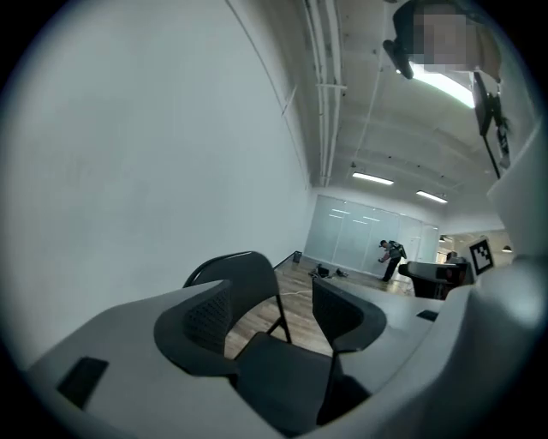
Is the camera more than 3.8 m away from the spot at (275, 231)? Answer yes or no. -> No
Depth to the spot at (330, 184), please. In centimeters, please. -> About 406.6 cm
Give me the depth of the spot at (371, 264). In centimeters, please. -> About 352.3 cm
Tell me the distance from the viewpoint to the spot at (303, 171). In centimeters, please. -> About 260.2 cm
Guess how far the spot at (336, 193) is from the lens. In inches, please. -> About 157.3 in
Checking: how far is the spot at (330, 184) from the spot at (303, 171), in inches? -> About 76.5 in
